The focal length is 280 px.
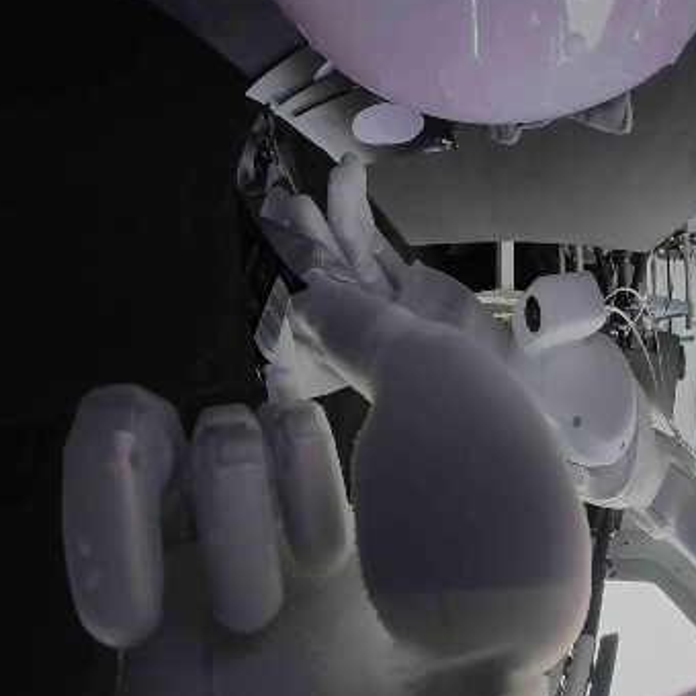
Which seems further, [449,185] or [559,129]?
[449,185]

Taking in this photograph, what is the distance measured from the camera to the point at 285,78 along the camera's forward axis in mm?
229

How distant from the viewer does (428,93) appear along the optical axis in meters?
0.076

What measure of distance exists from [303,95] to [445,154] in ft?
0.676

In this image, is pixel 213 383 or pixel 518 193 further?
pixel 213 383

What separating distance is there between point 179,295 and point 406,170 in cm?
45.4

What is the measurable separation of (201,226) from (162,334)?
7.84 inches

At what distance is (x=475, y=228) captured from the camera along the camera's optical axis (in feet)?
1.754

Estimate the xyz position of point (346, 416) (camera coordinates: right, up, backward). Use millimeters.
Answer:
(-4, -213, -1052)

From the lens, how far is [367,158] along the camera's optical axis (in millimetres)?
356

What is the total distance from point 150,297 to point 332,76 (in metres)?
0.428

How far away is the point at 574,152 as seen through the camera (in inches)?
10.13

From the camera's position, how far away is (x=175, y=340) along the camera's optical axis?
0.482 metres

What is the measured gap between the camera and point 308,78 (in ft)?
0.762

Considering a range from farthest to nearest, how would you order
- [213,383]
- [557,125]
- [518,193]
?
1. [213,383]
2. [518,193]
3. [557,125]

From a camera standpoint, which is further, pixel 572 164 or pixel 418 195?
pixel 418 195

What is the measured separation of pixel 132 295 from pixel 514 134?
0.599 m

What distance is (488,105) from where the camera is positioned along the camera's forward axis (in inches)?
2.87

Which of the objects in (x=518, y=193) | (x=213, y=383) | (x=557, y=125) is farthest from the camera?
(x=213, y=383)

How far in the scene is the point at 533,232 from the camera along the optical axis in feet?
1.603

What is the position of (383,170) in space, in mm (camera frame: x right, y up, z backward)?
(54, 221, -396)

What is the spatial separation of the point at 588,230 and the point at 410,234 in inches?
15.07

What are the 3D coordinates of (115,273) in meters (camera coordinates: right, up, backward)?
(-0.400, 0.112, -0.373)
